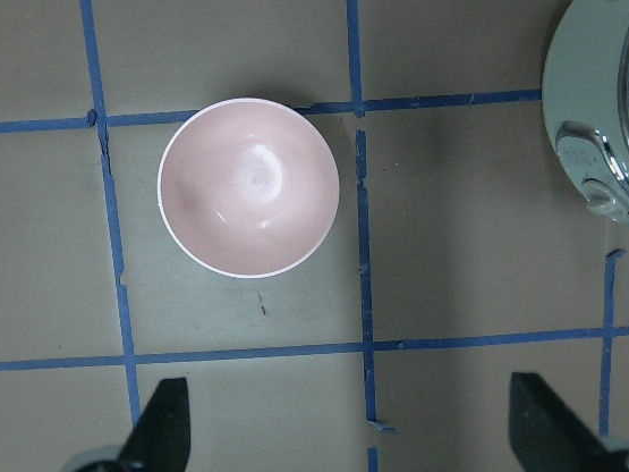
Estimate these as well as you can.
1. Depth to the pink bowl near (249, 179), please. Round it. Write numbers in words.
forty-nine centimetres
2. Robot, how far up or down in your own frame do you need to shift to line up with the pink bowl? Round it. Write numbers in words.
four centimetres up
3. Do I correct left or right to get aligned with the pink bowl?
left
